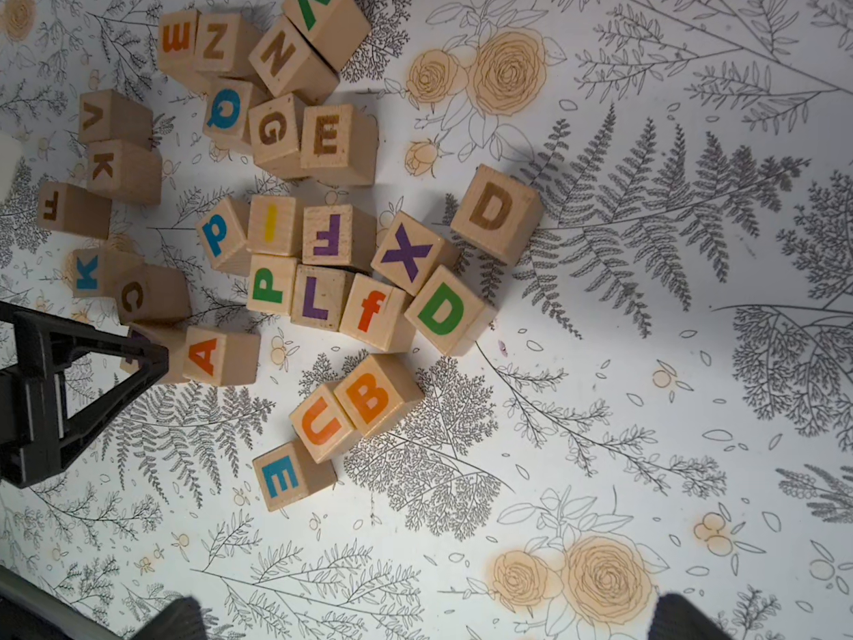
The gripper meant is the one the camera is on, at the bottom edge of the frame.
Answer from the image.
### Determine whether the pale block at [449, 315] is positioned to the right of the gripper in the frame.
Yes.

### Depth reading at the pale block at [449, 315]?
8.4 inches or so.

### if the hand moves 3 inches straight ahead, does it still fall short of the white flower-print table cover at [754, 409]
Yes.

